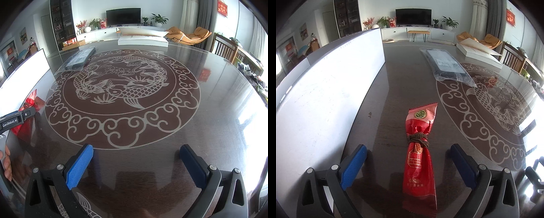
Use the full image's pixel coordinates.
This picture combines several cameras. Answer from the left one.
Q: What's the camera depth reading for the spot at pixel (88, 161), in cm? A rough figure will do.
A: 9 cm from the camera.
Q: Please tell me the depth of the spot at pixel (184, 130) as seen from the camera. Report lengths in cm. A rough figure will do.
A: It's roughly 13 cm from the lens.
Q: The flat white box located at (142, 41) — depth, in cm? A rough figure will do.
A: Maybe 33 cm.
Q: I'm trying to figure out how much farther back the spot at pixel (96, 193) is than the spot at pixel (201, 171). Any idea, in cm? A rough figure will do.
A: 2 cm.
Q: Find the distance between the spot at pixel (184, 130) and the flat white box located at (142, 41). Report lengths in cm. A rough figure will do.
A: Estimated: 37 cm.
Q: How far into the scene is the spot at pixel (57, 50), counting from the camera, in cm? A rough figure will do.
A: Its depth is about 213 cm.
